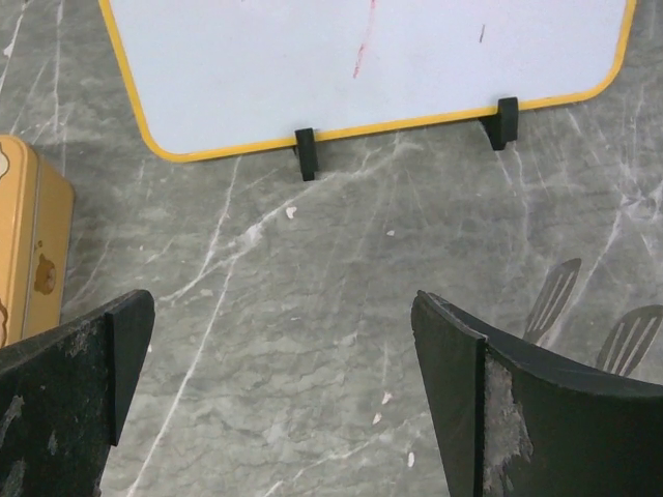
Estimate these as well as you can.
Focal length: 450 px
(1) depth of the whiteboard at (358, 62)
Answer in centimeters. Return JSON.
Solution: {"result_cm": 30.9}
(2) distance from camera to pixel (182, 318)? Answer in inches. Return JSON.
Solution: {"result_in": 12.3}
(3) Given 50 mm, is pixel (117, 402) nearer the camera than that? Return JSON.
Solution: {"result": false}
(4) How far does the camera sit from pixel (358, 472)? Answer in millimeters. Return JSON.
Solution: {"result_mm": 284}
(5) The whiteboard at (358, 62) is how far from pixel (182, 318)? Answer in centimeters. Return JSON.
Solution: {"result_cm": 21.6}
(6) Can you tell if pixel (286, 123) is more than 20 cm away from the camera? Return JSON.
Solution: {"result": true}
